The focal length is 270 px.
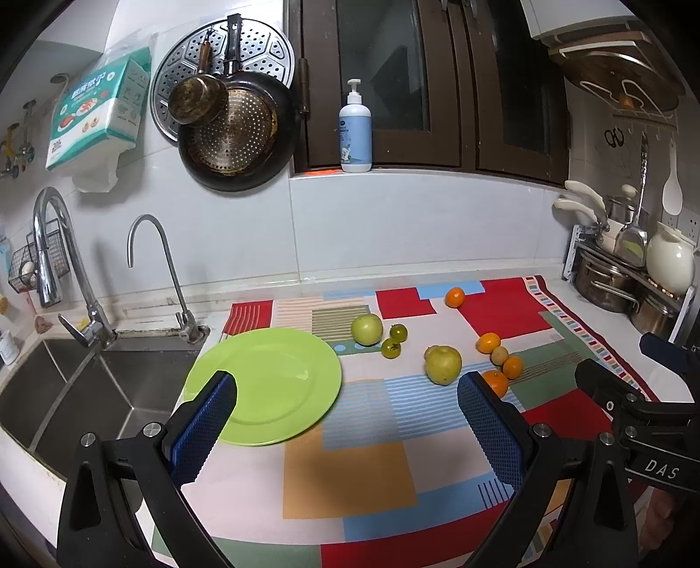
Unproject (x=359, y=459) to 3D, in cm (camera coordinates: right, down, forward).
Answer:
(1.4, 17.1, 24.6)

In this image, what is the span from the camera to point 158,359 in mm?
423

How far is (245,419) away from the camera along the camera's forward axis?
287 millimetres

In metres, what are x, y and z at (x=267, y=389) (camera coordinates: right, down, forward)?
(-0.106, 0.125, 0.335)

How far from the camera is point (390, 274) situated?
547 millimetres

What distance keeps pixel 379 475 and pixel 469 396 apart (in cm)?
19.2

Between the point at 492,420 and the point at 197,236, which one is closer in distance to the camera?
the point at 492,420

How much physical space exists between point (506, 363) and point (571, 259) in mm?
501

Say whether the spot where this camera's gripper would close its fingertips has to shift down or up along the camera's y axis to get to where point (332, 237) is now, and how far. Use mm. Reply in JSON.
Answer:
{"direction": "up", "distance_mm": 150}

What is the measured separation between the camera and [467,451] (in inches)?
9.40

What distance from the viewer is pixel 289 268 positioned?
0.53m

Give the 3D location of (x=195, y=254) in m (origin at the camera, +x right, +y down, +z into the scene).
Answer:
(-0.314, -0.089, 0.492)

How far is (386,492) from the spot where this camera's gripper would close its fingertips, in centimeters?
17.8

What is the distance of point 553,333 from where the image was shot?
0.40 m

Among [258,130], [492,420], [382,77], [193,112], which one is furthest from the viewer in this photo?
[382,77]

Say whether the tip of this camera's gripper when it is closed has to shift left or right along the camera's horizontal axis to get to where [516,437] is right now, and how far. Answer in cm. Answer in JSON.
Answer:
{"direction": "right", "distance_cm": 5.2}

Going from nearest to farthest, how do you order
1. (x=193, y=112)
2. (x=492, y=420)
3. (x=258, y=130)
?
(x=492, y=420)
(x=193, y=112)
(x=258, y=130)

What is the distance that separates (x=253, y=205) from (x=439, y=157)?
40.8cm

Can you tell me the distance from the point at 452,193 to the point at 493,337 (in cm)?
29.9

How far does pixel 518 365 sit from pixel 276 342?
1.208 feet

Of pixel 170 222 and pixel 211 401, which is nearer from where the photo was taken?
pixel 211 401

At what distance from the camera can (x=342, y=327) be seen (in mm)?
467

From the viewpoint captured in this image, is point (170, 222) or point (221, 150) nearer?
point (221, 150)

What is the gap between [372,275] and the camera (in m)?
0.55

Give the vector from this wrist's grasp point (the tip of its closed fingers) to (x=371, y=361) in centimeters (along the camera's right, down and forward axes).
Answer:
(3.7, 5.9, 25.6)

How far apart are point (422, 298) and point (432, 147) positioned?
0.33 meters

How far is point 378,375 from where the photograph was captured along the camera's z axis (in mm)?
359
